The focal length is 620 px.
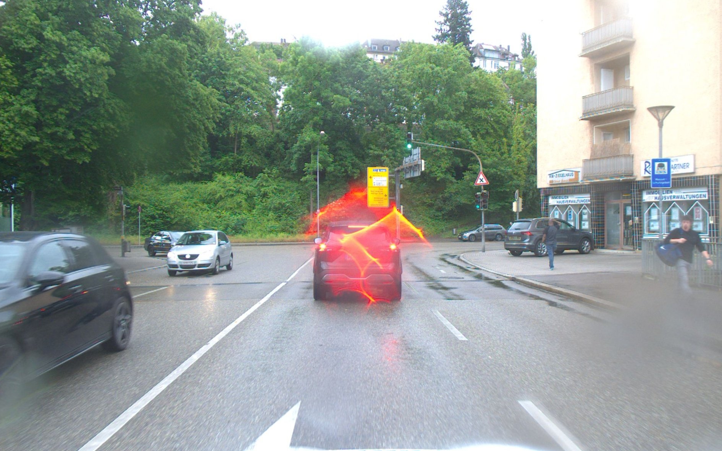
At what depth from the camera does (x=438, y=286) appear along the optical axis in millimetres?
16301

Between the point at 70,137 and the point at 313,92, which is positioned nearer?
the point at 70,137

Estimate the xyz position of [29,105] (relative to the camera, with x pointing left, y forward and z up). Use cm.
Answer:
(1126, 2102, 390)

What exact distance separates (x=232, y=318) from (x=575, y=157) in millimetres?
24351

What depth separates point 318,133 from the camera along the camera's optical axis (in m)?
59.8

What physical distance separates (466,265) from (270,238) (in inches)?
1358

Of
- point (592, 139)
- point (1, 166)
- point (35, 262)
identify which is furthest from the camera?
point (592, 139)

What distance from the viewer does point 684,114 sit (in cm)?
2440

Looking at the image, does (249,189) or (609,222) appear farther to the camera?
(249,189)

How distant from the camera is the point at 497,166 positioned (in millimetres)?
60895

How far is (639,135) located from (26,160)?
83.0 ft

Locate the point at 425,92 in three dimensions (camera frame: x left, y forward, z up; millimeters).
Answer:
(-6731, 63798, 13104)

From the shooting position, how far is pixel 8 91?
2079 centimetres

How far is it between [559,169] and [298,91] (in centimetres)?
3233

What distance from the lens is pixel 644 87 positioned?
26367 mm

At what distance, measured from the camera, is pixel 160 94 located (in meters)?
23.5

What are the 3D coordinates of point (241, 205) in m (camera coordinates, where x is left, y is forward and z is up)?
(11.77, 61.00, 1.90)

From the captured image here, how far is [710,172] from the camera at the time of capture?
2339 cm

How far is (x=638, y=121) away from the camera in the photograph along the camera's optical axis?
2675 centimetres

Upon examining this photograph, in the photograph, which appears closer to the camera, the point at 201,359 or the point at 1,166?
the point at 201,359

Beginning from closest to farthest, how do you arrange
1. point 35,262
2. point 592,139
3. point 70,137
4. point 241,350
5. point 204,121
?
point 35,262
point 241,350
point 70,137
point 204,121
point 592,139

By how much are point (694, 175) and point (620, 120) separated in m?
4.63

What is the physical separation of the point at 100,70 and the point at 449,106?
1870 inches
